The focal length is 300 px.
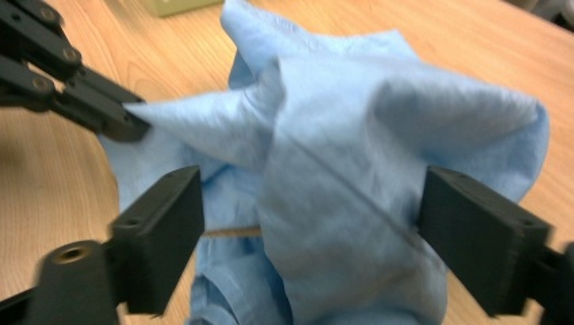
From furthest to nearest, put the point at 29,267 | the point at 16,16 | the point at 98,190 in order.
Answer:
1. the point at 98,190
2. the point at 29,267
3. the point at 16,16

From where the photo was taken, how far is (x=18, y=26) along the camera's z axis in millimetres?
134

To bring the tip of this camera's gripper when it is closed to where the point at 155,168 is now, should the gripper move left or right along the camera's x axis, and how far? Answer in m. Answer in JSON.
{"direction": "left", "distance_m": 0.081}

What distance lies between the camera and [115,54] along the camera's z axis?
280mm

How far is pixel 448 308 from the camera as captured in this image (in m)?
0.164

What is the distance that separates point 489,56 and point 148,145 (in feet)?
1.165

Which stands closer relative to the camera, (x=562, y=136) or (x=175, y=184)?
(x=175, y=184)

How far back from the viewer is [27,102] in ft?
0.432

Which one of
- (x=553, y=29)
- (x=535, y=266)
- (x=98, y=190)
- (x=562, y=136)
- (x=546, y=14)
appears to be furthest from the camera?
(x=546, y=14)

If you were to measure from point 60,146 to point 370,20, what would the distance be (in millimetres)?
336

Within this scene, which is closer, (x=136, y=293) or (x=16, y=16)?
(x=136, y=293)

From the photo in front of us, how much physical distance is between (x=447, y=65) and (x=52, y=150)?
362 millimetres

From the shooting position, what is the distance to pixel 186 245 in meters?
0.079

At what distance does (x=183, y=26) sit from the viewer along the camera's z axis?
0.317 meters

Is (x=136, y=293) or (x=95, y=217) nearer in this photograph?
(x=136, y=293)

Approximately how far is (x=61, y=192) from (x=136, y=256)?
6.85 inches

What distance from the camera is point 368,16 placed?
35.4 cm

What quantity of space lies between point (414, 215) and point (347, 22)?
307 millimetres

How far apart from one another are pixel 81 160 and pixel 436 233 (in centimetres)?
22.6

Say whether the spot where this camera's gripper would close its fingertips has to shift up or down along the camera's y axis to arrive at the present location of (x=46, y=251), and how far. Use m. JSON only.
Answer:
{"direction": "down", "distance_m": 0.045}

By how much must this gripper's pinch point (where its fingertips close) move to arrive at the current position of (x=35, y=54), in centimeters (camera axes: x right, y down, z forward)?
(-13.0, -5.8, 2.9)

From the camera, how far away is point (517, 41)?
344 millimetres

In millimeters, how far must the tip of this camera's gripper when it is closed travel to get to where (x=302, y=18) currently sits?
288

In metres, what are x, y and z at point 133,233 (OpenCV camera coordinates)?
(-0.032, 0.015, 0.061)

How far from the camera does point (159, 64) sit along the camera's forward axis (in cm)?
27.6

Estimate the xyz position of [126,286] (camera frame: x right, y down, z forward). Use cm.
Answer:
(-3.4, 2.7, 6.2)

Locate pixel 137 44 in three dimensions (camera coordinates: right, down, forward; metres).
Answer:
(-0.149, -0.118, 0.293)
